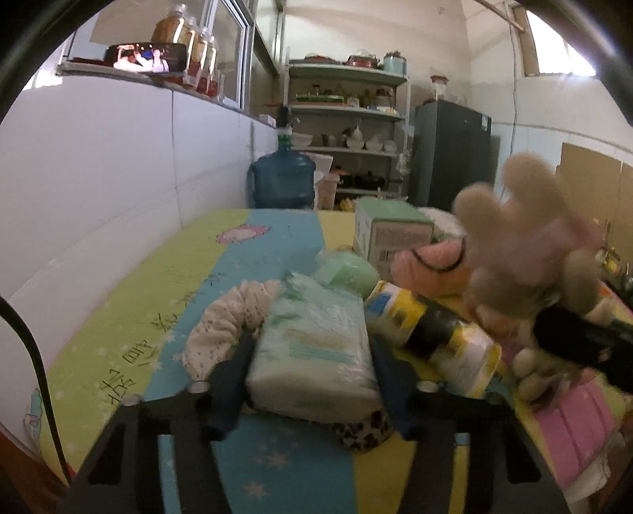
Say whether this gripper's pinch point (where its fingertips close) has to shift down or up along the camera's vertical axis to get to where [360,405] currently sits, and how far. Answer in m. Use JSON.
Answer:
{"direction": "down", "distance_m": 0.018}

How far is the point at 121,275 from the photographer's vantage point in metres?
0.234

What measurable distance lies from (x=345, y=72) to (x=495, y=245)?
7.173 ft

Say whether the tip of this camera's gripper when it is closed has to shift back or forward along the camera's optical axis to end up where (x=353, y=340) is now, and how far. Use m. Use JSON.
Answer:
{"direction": "back", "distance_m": 0.028}

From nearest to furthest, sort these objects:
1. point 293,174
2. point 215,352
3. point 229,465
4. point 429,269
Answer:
1. point 229,465
2. point 215,352
3. point 429,269
4. point 293,174

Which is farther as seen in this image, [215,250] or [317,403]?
[215,250]

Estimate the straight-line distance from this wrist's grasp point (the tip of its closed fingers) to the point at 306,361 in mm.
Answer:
40

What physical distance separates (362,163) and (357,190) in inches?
13.02

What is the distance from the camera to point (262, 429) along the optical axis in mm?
108

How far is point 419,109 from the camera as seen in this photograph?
5.428ft

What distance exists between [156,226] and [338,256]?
11.74 inches

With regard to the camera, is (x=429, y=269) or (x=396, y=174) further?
(x=396, y=174)

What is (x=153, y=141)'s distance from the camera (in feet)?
0.878

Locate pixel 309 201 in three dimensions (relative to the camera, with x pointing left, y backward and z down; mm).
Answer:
(21, -1000, -317)

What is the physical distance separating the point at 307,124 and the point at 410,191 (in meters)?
1.122

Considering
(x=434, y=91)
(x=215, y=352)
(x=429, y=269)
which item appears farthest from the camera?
(x=434, y=91)

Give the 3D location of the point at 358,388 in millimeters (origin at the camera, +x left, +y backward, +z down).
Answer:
(-17, -85, 43)

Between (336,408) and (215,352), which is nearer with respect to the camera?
(336,408)

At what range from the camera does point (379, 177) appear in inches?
77.07

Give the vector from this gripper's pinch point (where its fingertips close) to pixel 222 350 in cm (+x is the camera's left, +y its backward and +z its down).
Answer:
(5.5, -0.4, 1.1)

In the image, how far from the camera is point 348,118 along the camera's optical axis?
181.0 centimetres

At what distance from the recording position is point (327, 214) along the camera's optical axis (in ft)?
1.441

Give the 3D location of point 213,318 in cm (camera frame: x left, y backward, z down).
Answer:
(7.0, -15.6, 2.9)

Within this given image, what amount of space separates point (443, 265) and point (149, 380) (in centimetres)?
23.8

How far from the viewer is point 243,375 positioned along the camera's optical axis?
3.35 inches

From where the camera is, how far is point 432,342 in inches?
5.20

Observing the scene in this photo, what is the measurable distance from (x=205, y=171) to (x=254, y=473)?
22.39 inches
